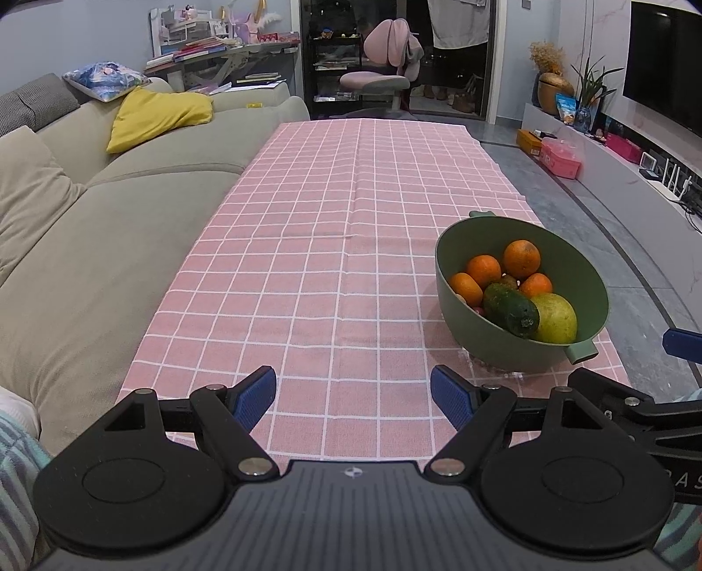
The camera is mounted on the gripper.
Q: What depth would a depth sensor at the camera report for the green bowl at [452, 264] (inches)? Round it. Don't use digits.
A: Fourteen inches.
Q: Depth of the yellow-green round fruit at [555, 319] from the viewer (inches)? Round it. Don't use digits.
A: Eleven inches.
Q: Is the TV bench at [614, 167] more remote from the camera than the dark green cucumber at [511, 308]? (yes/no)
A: Yes.
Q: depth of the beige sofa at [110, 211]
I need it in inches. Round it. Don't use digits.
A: Twenty-two inches.
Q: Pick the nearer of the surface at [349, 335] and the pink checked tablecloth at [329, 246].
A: The surface at [349, 335].
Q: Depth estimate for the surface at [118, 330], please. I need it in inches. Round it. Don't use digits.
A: Fourteen inches.
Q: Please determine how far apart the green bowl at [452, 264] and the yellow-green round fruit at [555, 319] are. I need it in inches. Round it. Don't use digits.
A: Five inches.
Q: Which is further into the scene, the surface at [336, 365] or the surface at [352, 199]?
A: The surface at [352, 199].
